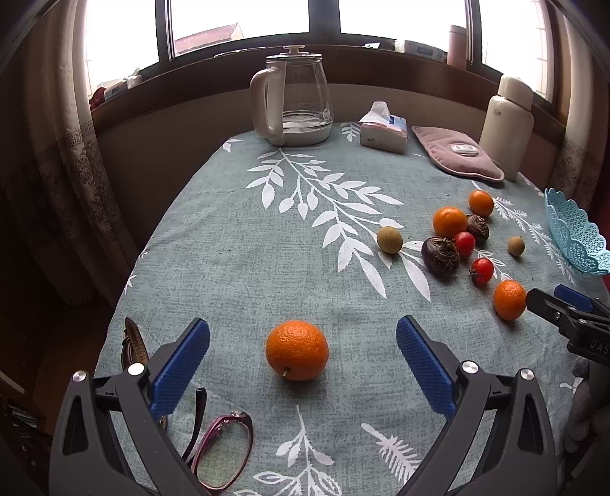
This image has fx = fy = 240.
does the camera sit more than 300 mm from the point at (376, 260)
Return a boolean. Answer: false
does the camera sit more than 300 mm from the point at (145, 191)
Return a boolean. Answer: true
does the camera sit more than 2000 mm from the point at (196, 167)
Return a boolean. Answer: false
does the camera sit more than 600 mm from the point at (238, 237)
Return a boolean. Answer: false
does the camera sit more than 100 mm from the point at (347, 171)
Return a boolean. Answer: true
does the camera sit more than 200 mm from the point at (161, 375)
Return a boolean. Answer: false
